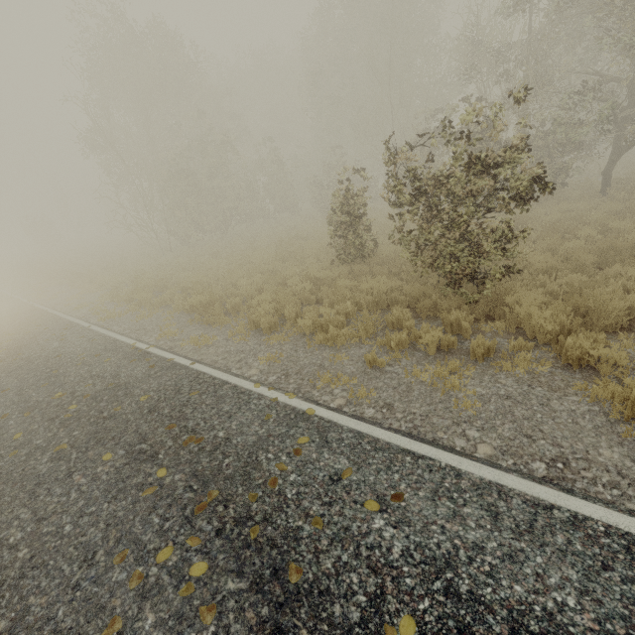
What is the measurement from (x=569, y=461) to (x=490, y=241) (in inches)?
151

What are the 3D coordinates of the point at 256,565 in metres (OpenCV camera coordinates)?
(-0.53, 2.14, 2.74)

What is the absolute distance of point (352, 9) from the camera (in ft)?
73.9

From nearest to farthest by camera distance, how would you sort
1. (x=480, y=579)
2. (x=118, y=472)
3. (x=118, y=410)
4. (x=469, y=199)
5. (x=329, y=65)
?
(x=480, y=579)
(x=118, y=472)
(x=118, y=410)
(x=469, y=199)
(x=329, y=65)

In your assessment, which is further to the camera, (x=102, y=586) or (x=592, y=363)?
(x=592, y=363)

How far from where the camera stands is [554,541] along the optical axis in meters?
2.57

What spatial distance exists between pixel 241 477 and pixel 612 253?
9.55 metres

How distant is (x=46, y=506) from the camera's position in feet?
12.1

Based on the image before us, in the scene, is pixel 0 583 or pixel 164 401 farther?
pixel 164 401

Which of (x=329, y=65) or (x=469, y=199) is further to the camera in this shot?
(x=329, y=65)

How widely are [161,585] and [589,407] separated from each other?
5.01m

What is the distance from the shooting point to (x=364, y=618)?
2293 millimetres

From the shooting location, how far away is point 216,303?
8.60m

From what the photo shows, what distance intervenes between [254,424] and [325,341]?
2.54 m

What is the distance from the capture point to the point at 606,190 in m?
13.9

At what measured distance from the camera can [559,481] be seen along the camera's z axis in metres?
3.14

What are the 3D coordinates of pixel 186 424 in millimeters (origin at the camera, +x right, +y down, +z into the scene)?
(-1934, 1569, 4672)

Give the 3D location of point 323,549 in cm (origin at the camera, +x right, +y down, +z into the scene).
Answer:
(6, 202, 277)

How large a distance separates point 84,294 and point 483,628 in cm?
1804

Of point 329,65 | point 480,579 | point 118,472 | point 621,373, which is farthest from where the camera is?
point 329,65

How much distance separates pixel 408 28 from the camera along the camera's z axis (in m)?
19.7

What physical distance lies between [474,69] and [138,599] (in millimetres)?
19701

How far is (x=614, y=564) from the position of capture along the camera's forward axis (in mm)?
2373
